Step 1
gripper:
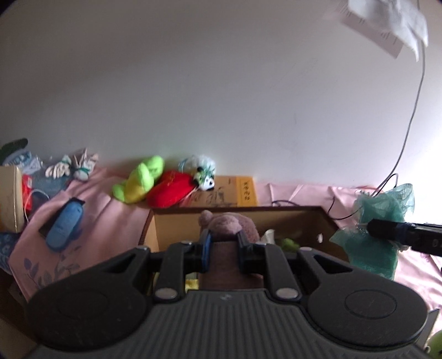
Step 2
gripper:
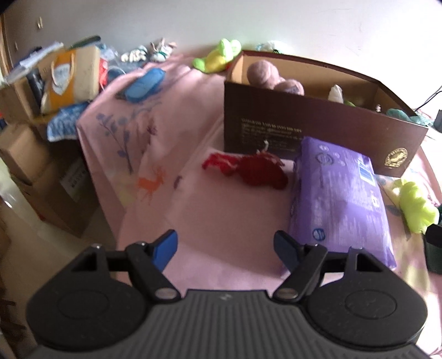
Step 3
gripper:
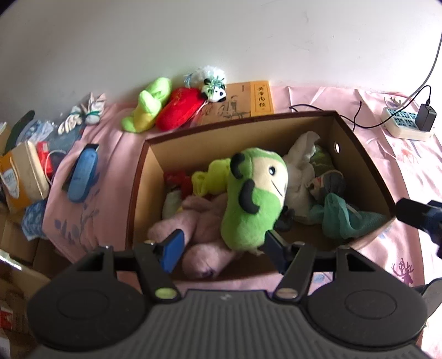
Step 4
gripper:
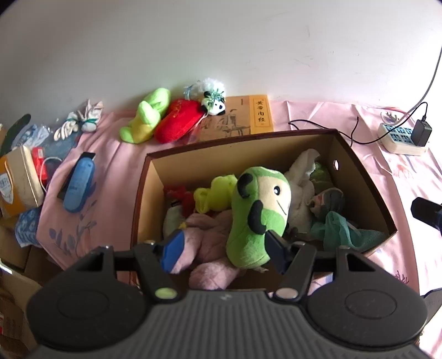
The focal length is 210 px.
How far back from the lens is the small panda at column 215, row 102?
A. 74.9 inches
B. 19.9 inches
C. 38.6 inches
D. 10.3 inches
B. 19.9 inches

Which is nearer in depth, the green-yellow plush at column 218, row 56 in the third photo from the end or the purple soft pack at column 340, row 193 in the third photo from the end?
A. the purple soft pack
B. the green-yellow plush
A. the purple soft pack

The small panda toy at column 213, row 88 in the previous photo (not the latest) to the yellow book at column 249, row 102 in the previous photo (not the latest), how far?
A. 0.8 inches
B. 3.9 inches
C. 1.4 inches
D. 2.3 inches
B. 3.9 inches

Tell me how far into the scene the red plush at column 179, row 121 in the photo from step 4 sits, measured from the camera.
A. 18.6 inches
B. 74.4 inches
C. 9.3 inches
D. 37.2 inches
A. 18.6 inches

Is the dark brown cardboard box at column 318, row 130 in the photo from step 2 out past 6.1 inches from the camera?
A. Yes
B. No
A. Yes

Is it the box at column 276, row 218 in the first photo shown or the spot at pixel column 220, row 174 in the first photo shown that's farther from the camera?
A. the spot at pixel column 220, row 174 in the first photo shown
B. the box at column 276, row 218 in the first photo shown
A. the spot at pixel column 220, row 174 in the first photo shown

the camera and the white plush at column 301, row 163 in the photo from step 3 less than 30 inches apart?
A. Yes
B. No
A. Yes

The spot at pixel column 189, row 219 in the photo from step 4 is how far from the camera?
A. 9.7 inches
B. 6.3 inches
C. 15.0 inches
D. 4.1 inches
A. 9.7 inches

